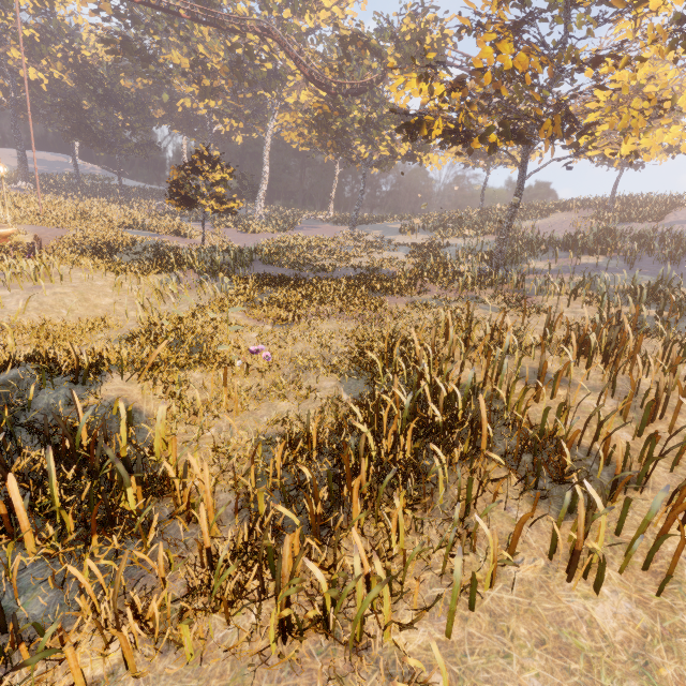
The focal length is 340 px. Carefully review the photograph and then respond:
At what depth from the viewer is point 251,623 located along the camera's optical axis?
366 centimetres

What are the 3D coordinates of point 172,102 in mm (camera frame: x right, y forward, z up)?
(-29595, 59375, 41655)

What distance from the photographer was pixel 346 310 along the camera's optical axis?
1344cm

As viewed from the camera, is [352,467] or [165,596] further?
[352,467]

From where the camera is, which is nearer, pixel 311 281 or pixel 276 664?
pixel 276 664

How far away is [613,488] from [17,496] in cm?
786

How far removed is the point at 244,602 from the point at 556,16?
14694 millimetres

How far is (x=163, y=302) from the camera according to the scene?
16.7 m

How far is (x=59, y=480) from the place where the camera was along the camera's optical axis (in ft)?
17.5

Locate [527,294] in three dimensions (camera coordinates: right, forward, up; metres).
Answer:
(8.47, 15.71, 2.23)

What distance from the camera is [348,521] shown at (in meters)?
5.01

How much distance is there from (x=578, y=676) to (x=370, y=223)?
5011 centimetres

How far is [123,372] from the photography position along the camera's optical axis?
795cm

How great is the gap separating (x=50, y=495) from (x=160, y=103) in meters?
75.7

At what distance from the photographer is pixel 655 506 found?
4.07 meters

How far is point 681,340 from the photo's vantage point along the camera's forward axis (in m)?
10.1

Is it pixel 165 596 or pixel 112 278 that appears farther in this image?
pixel 112 278

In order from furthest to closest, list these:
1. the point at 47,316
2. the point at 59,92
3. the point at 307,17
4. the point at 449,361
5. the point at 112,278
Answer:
the point at 59,92
the point at 307,17
the point at 112,278
the point at 47,316
the point at 449,361

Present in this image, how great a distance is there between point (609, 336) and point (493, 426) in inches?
212

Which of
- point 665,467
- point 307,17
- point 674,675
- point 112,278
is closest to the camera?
point 674,675

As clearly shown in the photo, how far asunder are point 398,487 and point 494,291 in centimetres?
1341

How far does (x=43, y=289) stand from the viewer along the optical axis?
14.4 m

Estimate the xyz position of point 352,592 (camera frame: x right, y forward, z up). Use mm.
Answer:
(108, 4066, -2954)
